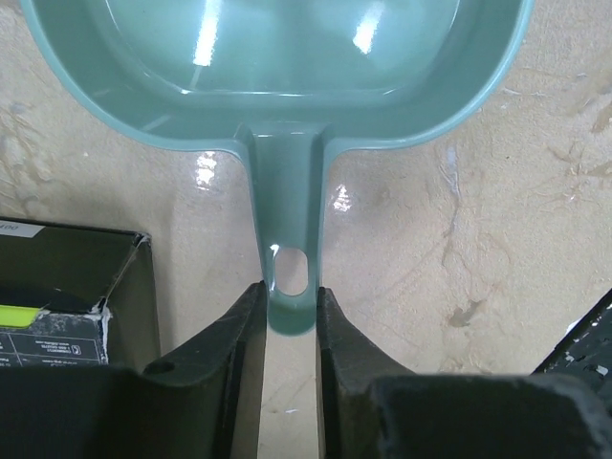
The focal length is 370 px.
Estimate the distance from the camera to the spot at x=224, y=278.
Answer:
191 millimeters
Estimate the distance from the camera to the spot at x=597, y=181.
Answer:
165 millimeters
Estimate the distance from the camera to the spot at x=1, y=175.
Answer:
156 millimeters
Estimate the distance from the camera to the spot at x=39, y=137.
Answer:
148 millimeters
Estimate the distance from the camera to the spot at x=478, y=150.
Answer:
156 millimeters
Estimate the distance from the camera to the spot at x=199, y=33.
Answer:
127 millimeters
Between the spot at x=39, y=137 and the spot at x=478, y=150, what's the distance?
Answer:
179 millimeters
